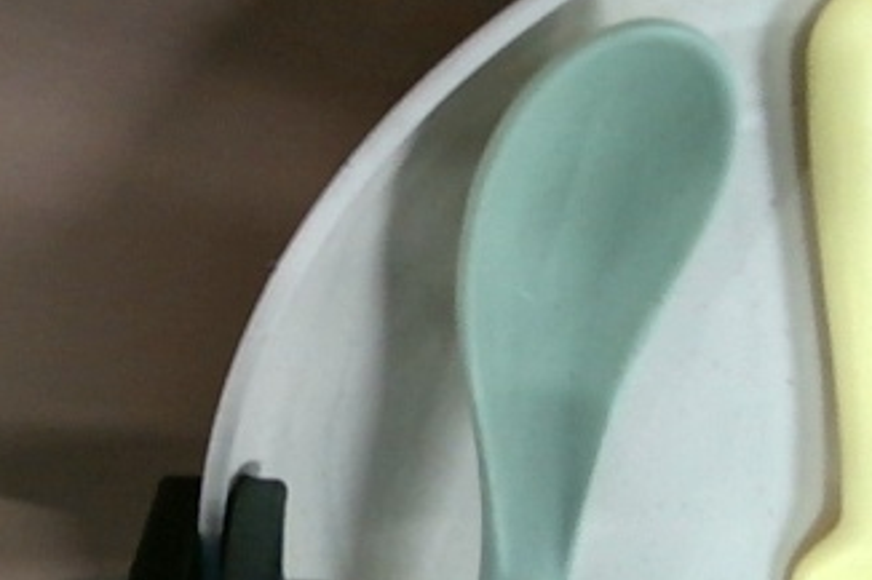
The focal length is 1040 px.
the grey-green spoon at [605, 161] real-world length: 7.4 cm
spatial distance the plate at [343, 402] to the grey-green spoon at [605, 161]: 5.1 cm
